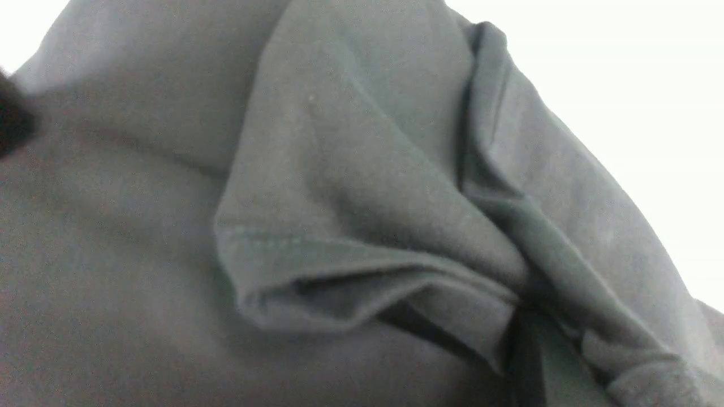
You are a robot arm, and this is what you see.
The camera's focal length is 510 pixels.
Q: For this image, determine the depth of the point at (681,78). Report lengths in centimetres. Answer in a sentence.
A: The camera is 22.0 cm from the point at (681,78).
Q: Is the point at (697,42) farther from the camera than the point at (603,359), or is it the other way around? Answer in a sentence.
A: The point at (697,42) sits farther back.
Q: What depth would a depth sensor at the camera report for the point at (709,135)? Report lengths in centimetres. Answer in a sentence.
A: That's 21.3 cm.
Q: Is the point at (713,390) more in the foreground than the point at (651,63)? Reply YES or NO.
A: YES.
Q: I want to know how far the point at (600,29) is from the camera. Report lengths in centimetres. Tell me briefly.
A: 22.3 cm from the camera.
